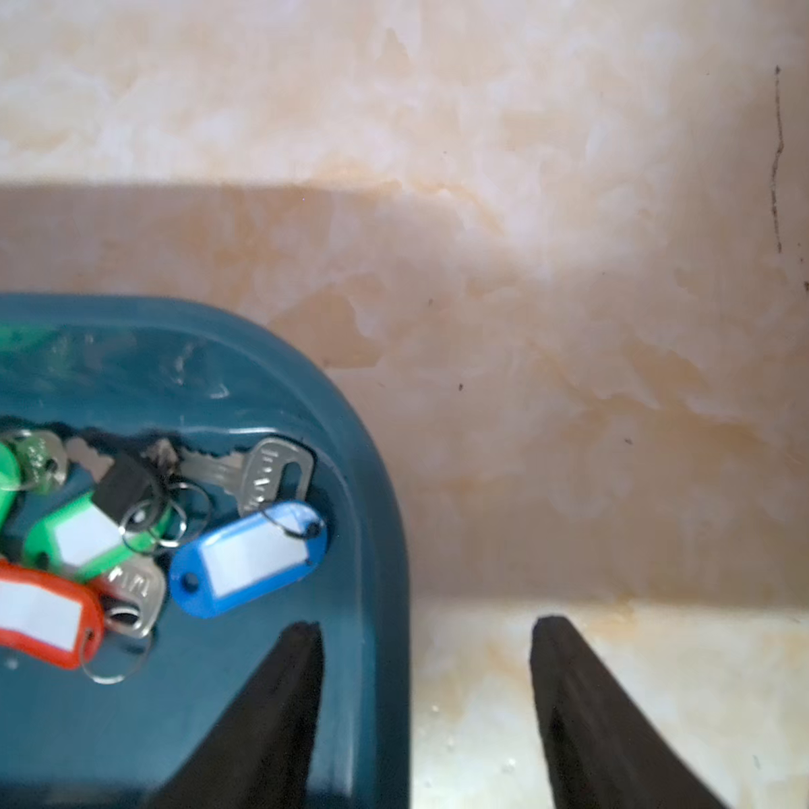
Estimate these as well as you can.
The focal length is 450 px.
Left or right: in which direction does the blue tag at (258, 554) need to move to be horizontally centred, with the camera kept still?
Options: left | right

right

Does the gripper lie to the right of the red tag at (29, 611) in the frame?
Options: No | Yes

Yes

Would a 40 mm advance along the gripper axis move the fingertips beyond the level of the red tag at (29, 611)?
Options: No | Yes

Yes

